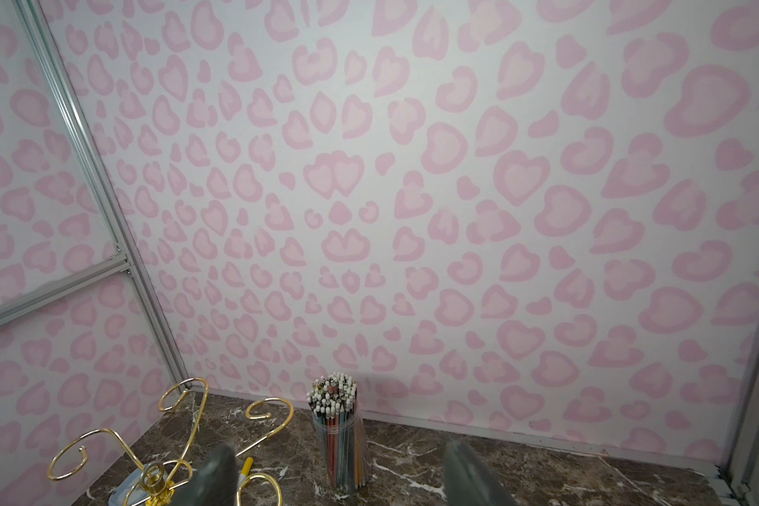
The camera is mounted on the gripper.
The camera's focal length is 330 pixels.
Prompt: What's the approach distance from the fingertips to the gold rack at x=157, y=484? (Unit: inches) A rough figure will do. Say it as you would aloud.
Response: five inches

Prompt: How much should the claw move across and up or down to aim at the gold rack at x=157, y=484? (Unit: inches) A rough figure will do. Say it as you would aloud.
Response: six inches to the left, eight inches down

